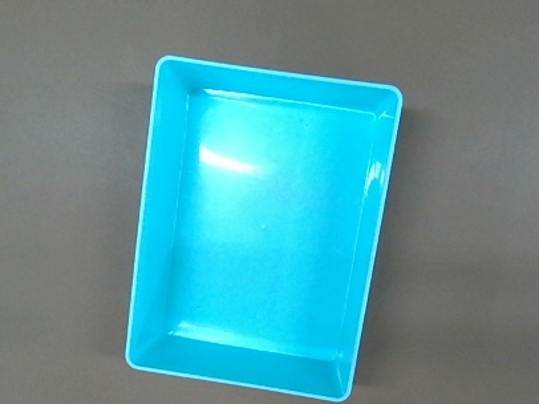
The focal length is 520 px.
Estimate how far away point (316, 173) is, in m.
0.602
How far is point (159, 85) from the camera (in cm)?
50.2
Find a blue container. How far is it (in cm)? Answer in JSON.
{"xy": [259, 254], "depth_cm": 62.0}
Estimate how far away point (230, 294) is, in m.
0.629
